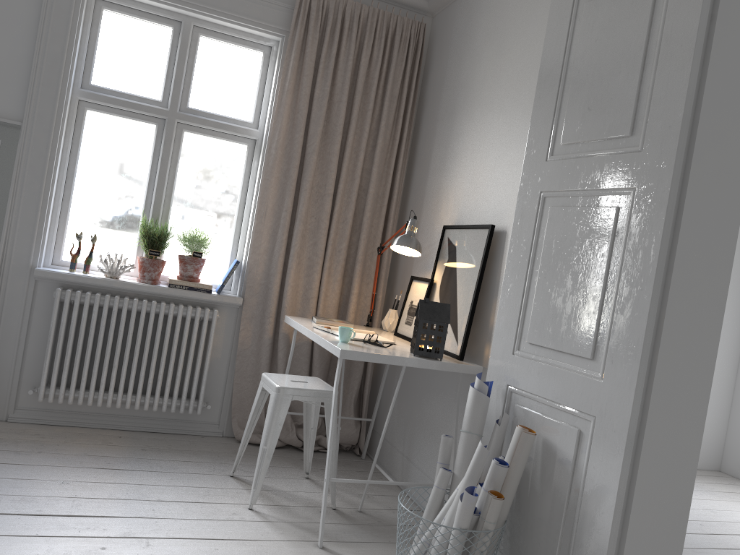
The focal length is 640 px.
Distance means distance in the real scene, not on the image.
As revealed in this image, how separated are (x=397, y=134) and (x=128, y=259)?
68.2 inches

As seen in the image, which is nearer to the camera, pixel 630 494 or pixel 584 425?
pixel 630 494

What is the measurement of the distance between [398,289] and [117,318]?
160 cm

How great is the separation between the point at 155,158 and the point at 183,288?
76 cm

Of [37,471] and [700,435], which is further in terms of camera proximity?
[37,471]

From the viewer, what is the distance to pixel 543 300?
2251 mm

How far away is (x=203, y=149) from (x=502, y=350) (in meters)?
2.23

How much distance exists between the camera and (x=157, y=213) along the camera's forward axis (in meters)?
3.63

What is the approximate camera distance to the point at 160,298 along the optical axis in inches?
142

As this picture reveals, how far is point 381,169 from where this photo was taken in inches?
152

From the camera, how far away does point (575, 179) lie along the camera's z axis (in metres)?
2.20

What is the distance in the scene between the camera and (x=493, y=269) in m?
2.84

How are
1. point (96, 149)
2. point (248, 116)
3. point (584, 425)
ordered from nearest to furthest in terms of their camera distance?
point (584, 425), point (96, 149), point (248, 116)

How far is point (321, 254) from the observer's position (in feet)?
12.3

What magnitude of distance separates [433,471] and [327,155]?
185cm

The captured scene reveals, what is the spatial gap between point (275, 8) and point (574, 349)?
2668 mm

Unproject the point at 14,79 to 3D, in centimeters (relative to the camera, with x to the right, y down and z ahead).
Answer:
(-183, -101, 330)

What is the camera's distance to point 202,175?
12.3ft

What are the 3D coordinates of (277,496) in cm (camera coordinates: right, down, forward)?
(-43, 102, 297)

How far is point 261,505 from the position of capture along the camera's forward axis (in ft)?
9.26

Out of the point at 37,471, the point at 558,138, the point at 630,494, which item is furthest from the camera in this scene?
the point at 37,471

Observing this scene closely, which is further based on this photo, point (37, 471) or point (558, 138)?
point (37, 471)

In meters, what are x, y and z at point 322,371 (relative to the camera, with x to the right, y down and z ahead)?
(-0.28, 0.56, 3.74)
